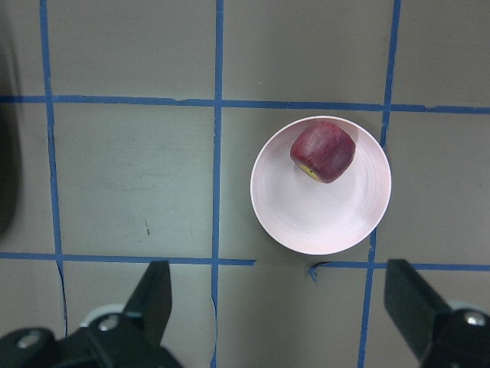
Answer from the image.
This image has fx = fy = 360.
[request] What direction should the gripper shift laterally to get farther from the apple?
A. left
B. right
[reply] A
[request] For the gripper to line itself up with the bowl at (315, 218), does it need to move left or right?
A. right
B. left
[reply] A
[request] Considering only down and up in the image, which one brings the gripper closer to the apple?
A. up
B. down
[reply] A
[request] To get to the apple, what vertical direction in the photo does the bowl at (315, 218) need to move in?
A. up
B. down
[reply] A
